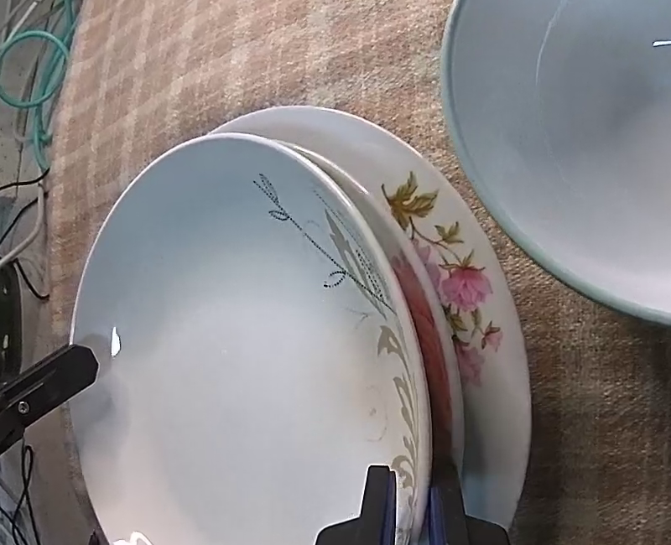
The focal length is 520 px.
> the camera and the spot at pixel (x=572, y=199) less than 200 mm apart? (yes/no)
yes
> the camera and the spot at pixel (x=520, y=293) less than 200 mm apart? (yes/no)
yes
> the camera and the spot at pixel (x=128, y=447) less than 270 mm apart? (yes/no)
yes
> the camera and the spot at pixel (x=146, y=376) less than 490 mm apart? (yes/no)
yes
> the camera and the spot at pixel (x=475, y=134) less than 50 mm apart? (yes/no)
no
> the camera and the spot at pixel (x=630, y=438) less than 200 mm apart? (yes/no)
yes
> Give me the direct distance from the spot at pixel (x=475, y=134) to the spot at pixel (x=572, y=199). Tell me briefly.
About 29 mm, straight-line.
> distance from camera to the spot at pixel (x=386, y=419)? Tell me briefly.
Around 141 mm.
